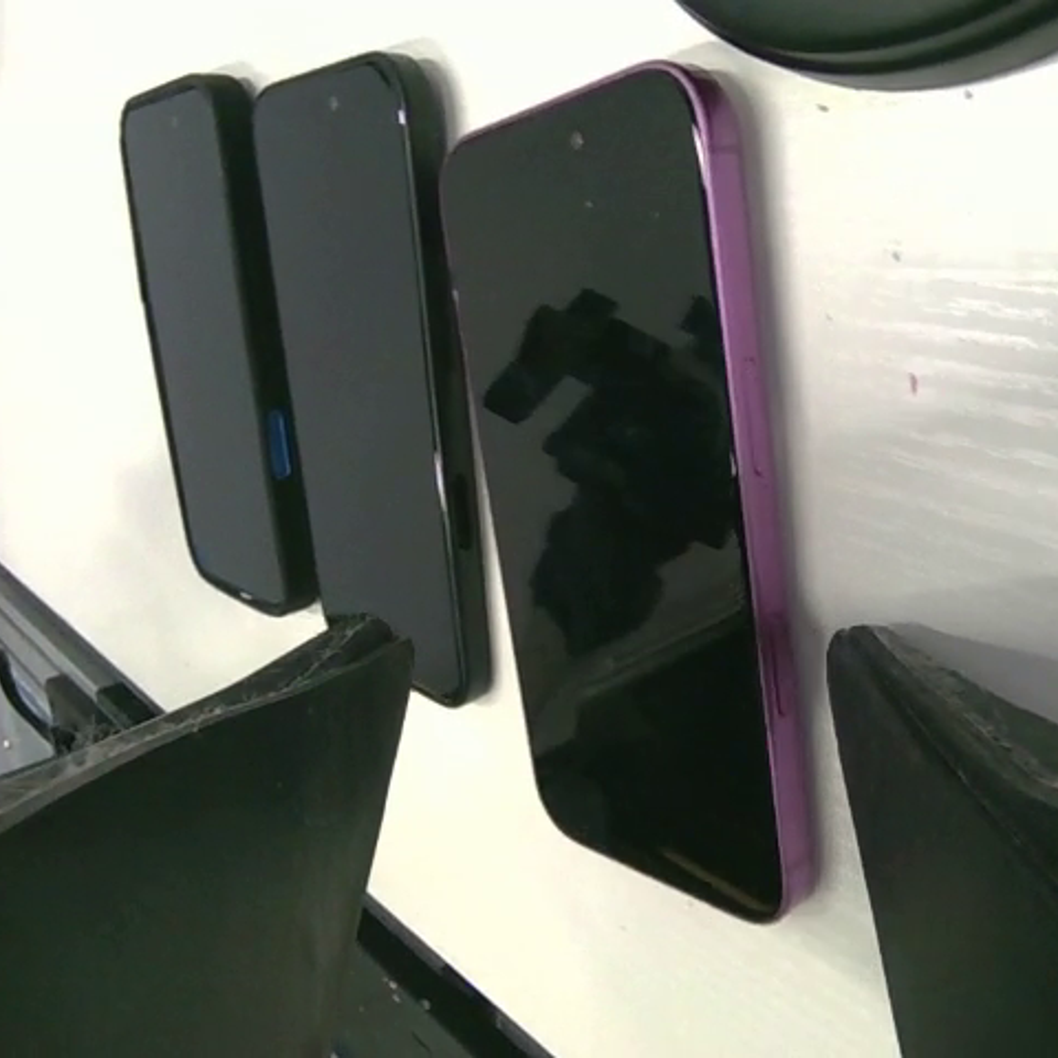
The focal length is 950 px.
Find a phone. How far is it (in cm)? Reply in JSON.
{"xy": [591, 192], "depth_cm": 16.3}
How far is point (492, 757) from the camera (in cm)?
23.8
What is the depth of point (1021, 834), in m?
0.08
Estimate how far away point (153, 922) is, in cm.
7.0
